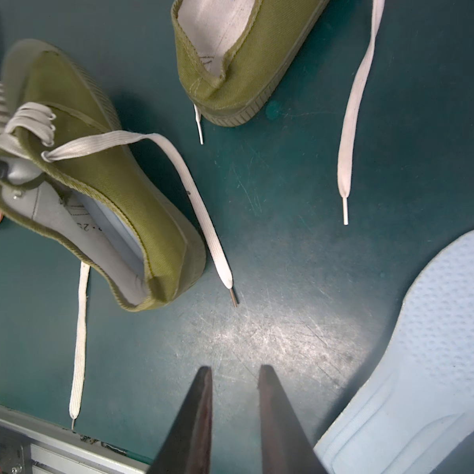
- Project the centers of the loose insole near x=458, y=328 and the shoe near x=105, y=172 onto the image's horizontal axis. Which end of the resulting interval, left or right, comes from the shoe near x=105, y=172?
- left
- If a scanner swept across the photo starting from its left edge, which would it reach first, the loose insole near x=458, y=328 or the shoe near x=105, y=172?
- the shoe
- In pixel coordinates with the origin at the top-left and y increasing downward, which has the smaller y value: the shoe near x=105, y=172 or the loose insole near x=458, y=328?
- the shoe
